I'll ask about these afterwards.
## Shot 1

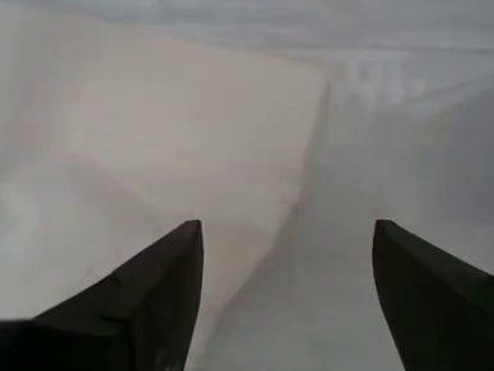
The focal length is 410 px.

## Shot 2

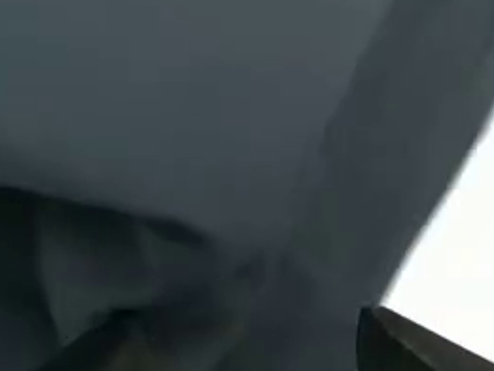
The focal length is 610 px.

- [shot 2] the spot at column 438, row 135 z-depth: 19.0 cm.
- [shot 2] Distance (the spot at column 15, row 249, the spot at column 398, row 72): 11.8 cm.
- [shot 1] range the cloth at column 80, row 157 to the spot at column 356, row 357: 12.5 cm.
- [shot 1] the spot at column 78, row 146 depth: 15.1 cm.
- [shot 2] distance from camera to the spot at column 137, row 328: 9.5 cm.
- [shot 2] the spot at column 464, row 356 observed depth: 8.5 cm.
